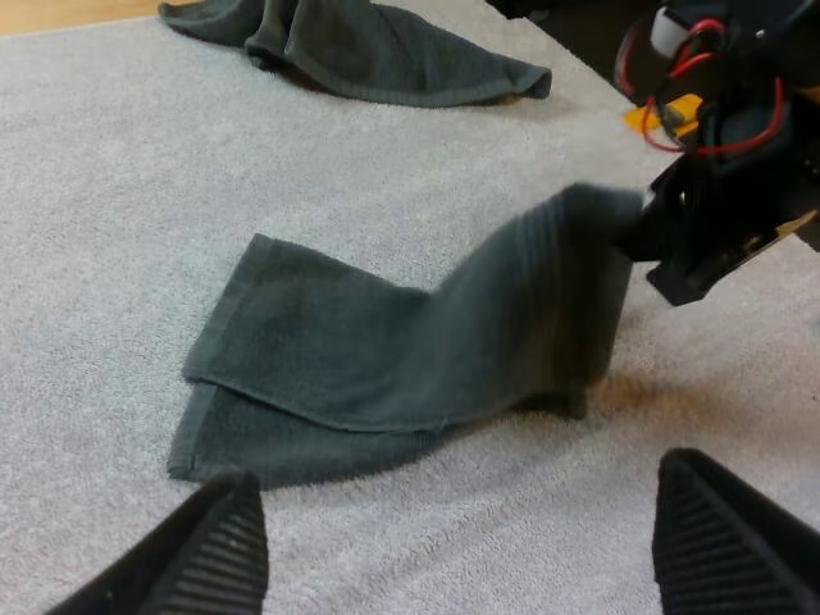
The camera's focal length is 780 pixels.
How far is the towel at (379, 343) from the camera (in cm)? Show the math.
True size ≈ 25.7 cm
Edge pixels: (183, 375), (623, 304)
Apparent size = sqrt((623 - 183)^2 + (375 - 304)^2) = 446 px
Distance from the camera = focal length * true size / apparent size = 780 * 25.7 / 446 = 44.9 cm
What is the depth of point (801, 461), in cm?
51.1
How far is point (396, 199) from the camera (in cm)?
58.8
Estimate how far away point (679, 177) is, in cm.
36.2
